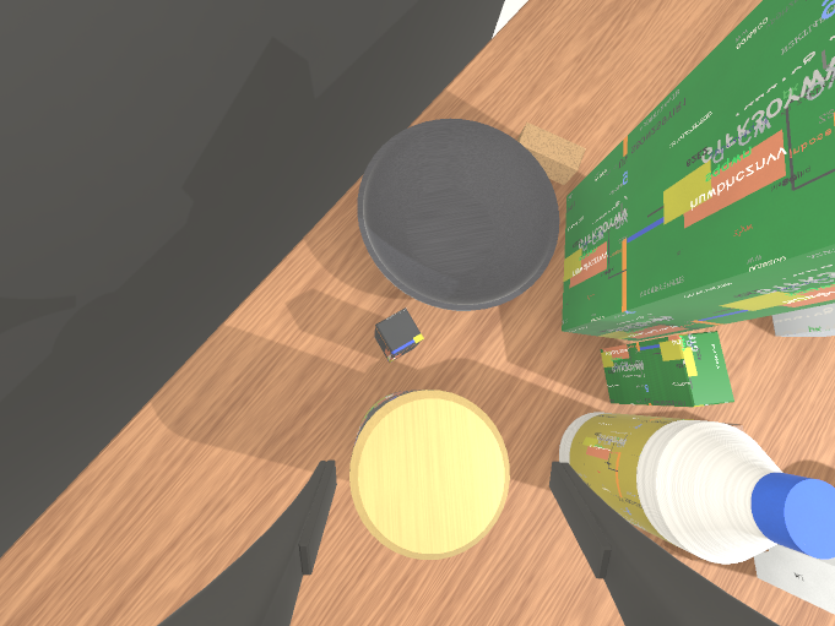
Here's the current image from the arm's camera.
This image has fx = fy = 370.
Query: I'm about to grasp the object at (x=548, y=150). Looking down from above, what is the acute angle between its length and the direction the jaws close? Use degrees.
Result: 23°.
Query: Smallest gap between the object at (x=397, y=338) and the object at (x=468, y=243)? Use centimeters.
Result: 1.3 cm.
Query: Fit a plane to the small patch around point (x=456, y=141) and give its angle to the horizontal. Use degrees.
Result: 52°.
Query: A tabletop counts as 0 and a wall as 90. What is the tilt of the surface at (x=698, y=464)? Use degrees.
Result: 52°.
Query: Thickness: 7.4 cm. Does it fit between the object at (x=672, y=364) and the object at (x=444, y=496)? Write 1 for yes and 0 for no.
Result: 1
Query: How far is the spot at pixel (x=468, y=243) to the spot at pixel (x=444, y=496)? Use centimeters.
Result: 20.1 cm.
